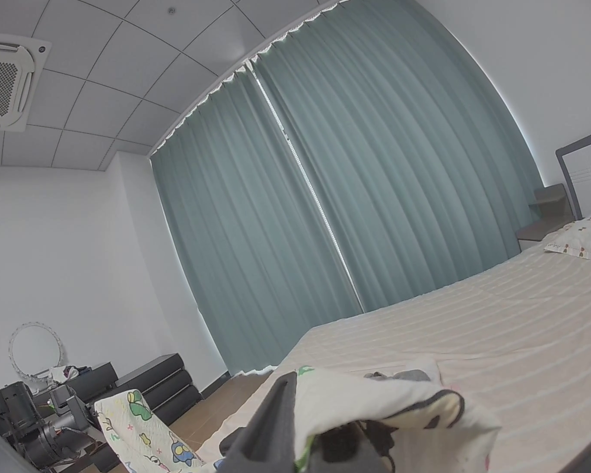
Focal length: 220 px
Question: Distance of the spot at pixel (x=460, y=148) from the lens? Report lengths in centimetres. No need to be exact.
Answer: 129 centimetres or so.

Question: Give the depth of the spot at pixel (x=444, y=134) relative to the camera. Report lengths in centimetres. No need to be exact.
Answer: Maybe 133 centimetres.

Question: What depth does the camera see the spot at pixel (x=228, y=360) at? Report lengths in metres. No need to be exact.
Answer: Its depth is about 2.17 metres.

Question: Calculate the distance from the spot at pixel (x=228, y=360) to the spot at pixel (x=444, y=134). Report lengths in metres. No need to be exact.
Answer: Approximately 2.85 metres.

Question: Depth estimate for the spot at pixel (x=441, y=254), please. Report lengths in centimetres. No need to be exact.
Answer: Close to 138 centimetres.

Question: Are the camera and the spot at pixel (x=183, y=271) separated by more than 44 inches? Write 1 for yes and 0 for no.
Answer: 1

